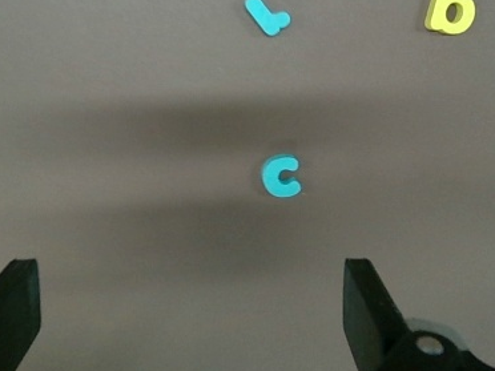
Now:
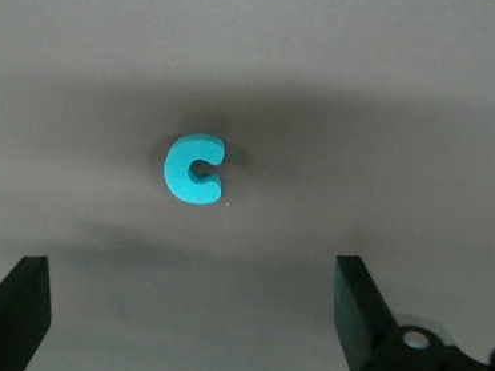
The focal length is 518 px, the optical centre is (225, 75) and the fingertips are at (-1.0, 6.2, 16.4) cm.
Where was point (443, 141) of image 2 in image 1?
[424, 124]
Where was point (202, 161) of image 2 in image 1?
[286, 170]
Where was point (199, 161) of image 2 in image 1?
[284, 171]
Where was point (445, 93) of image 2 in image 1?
[419, 96]
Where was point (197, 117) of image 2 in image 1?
[276, 144]
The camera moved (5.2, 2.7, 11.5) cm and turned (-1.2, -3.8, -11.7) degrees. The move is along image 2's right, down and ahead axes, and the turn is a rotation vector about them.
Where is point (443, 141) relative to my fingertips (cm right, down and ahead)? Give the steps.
In image 1: (424, 124)
Lens distortion: small, but the point shifts too little to triangulate reliably
Estimated depth ~ 18.8 cm
Right of the camera = (x - centre x) * depth / focal length = (443 - 225) * 18.8 / 518 = 7.9 cm
Down from the camera = (y - centre y) * depth / focal length = (141 - 75) * 18.8 / 518 = 2.4 cm
Offset = (right, down, depth) - fingertips = (7.9, 2.4, 18.8) - (-1.0, 6.2, 16.4) = (8.9, -3.8, 2.4) cm
Is that point where the fingertips would close? no
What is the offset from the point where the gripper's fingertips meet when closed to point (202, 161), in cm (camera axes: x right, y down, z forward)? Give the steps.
In image 1: (286, 170)
Lens distortion: small
Corrected for the turn = (286, 170) rotated by (1.2, 3.8, 11.7) degrees = (301, 174)
Parallax in x = 301 - 202 = 99 px
Pixels from centre = 301 - 225 = 76 px
Depth = (focal length * move right - pixels from centre * move ahead) / parallax = (518 * 5.2 - 76 * 11.5) / 99 = (2693.6 - 874) / 99 = 1819.6 / 99 = 18.4 cm
Right of the camera = (x - centre x) * depth / focal length = (202 - 225) * 18.4 / 518 = -0.8 cm
Down from the camera = (y - centre y) * depth / focal length = (161 - 75) * 18.4 / 518 = 3.1 cm
Offset = (right, down, depth) - fingertips = (-0.8, 3.1, 18.4) - (-1.0, 6.2, 16.4) = (0.2, -3.1, 2.0) cm
Is that point where the fingertips would close? no
